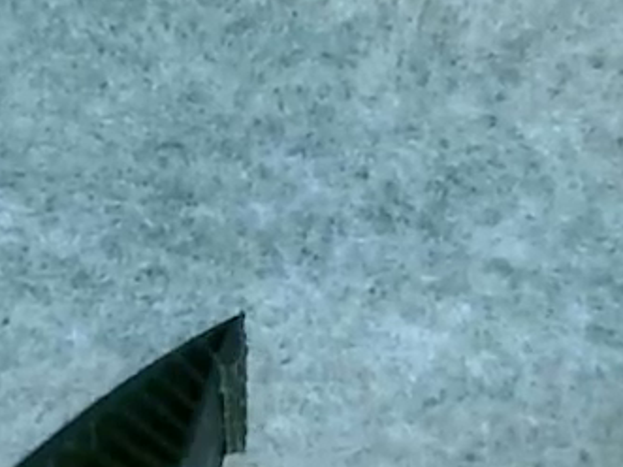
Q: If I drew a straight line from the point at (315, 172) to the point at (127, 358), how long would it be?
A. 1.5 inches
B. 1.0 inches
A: A
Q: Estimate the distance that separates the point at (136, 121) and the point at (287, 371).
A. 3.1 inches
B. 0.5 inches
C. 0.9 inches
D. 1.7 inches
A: D
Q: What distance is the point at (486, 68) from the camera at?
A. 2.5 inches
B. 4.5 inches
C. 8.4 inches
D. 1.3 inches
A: B
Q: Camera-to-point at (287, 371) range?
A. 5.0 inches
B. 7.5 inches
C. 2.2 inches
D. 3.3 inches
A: A
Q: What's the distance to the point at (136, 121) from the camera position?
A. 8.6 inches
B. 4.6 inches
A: B
